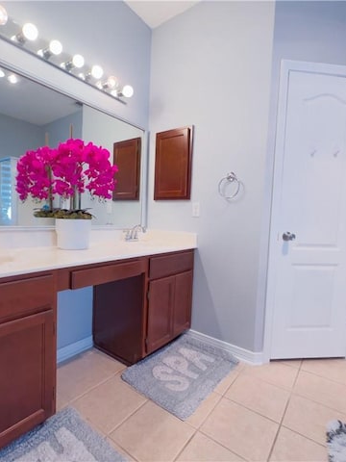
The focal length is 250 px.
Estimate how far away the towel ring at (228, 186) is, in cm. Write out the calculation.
Edge pixels: (220, 196), (240, 179)
Actual size ≈ 19.5 cm
Apparent size = √((240 - 220)² + (196 - 179)²) = 26 px
Depth = focal length × actual size / apparent size = 250 × 19.5 / 26 = 187.5 cm
